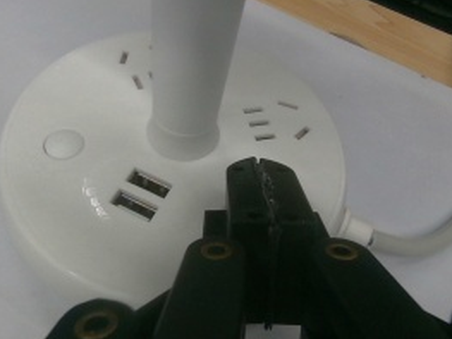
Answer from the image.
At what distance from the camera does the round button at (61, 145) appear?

0.116 meters

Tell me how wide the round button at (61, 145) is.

0.011 meters

